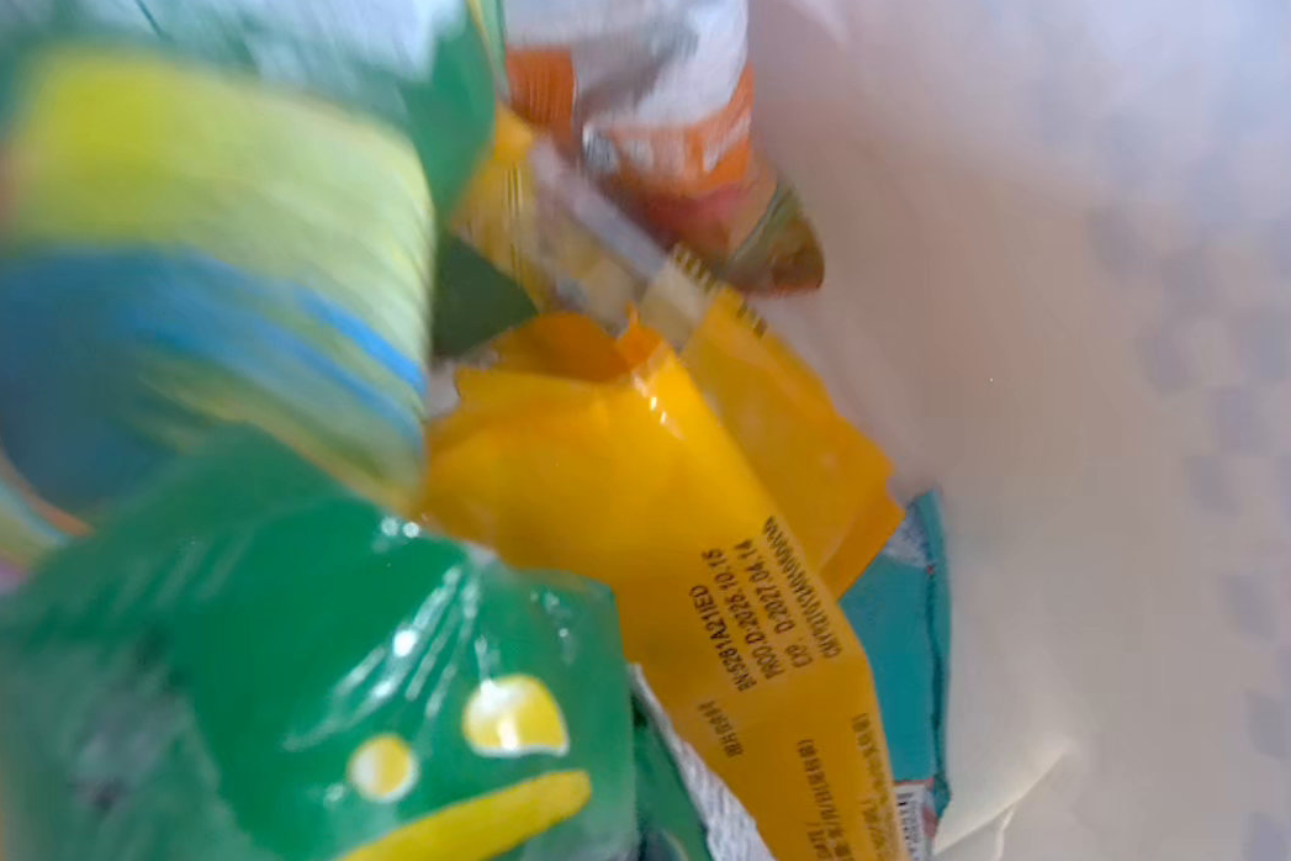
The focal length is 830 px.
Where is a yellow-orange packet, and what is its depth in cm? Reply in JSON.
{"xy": [585, 464], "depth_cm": 12.5}
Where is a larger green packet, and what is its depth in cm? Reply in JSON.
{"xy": [183, 89], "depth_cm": 9.2}
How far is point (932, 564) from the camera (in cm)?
23.7
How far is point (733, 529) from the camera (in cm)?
13.4
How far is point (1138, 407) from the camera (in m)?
0.170
